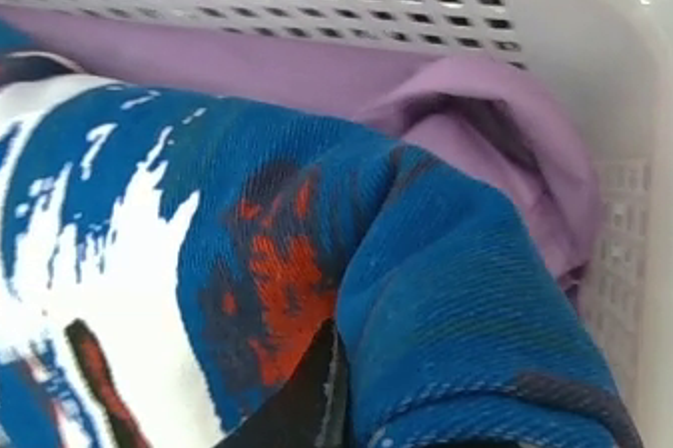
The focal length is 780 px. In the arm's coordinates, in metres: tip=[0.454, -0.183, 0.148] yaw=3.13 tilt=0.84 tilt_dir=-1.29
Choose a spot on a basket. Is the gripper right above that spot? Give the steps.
Basket: pixel (578, 1)
Going straight down, the gripper lands at: (498, 274)
Offset right in the picture ≈ 0.033 m
Offset up in the picture ≈ 0.070 m
Picture right, in the arm's axes = (cos(yaw), sin(yaw)) = (cos(3.13), sin(3.13)) = (-1.000, 0.012)
Picture up, in the arm's axes = (-sin(yaw), cos(yaw)) = (-0.012, -1.000)
Move = offset right × picture right + offset up × picture up = 0.033 × (-1.000, 0.012) + 0.070 × (-0.012, -1.000) = (-0.034, -0.070) m
Target = tip + move = (0.454, -0.183) + (-0.034, -0.070) = (0.420, -0.253) m
Distance to move = √((-0.034)² + (-0.070)²) = 0.078 m
Lined up (within 0.02 m)? 0.078 ≥ 0.02, so no
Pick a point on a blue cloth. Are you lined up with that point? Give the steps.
Blue cloth: pixel (90, 261)
Going straight down, the gripper lands at: (498, 274)
Offset right in the picture ≈ -0.051 m
Offset up in the picture ≈ 0.015 m
Picture right, in the arm's axes = (cos(yaw), sin(yaw)) = (cos(3.13), sin(3.13)) = (-1.000, 0.012)
Picture up, in the arm's axes = (-sin(yaw), cos(yaw)) = (-0.012, -1.000)
Move = offset right × picture right + offset up × picture up = -0.051 × (-1.000, 0.012) + 0.015 × (-0.012, -1.000) = (0.051, -0.016) m
Target = tip + move = (0.454, -0.183) + (0.051, -0.016) = (0.505, -0.199) m
Distance to move = √(0.051² + (-0.016)²) = 0.053 m
Lined up (within 0.02 m)? 0.053 ≥ 0.02, so no
